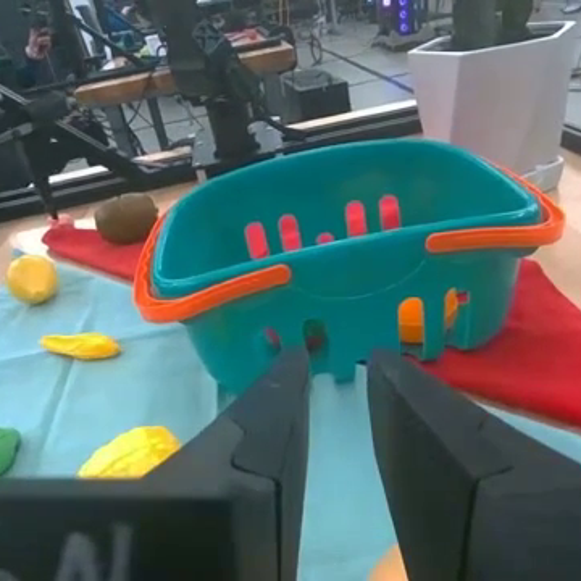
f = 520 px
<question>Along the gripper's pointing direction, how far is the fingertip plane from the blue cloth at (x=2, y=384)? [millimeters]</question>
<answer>232 mm in the pointing direction.</answer>
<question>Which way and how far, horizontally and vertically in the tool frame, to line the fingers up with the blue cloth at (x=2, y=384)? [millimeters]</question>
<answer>In the gripper's frame, pointing the fingers straight at the blue cloth at (x=2, y=384) calls for a shift of 227 mm left and 149 mm down.</answer>
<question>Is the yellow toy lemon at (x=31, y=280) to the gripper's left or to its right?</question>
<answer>Looks like left.</answer>
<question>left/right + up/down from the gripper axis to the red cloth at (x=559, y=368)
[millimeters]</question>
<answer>To line the gripper up with the red cloth at (x=559, y=368) in its own frame, it should move 140 mm right and 94 mm down.</answer>
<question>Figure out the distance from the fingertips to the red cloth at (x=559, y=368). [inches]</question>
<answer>I'd put it at 9.2 in.</answer>
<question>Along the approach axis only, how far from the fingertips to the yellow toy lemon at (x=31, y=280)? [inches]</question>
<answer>Around 13.5 in forward.</answer>
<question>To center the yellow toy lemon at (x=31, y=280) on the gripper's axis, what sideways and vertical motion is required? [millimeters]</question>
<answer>It's 250 mm left and 107 mm down in the gripper's frame.</answer>
